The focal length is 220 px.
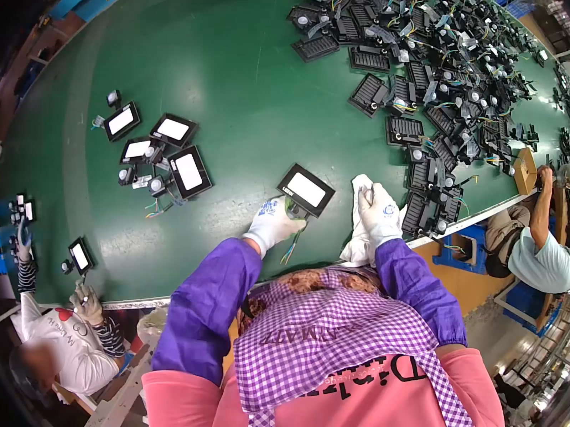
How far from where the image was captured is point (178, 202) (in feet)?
1.459

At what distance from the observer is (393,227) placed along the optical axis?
442mm

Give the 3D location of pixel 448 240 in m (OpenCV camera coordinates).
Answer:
(1.024, 0.168, 1.098)

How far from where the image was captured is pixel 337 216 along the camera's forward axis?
489 mm

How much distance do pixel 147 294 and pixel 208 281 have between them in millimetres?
364

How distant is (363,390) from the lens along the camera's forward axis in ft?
0.485

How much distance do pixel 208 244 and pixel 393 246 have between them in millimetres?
408

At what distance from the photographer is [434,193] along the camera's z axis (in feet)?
1.482

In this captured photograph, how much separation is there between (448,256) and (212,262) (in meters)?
1.432

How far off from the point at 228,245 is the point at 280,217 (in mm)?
105

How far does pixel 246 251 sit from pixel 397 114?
1.557ft

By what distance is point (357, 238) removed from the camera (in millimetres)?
470

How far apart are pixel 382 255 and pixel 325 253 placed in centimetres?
13.9

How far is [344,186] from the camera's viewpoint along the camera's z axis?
1.581 feet

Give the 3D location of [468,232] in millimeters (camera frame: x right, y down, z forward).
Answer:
(1002, 104, 895)

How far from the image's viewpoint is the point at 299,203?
0.454 m

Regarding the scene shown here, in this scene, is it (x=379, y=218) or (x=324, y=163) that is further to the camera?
(x=324, y=163)

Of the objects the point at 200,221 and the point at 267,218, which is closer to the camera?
the point at 267,218

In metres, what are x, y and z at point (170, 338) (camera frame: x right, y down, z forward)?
(-0.143, 0.149, 0.209)

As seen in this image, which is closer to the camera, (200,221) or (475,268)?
(200,221)

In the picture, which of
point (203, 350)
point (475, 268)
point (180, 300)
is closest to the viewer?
point (203, 350)

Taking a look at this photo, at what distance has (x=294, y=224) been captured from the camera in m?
0.405

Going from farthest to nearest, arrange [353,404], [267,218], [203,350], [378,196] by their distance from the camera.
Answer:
[378,196] → [267,218] → [203,350] → [353,404]
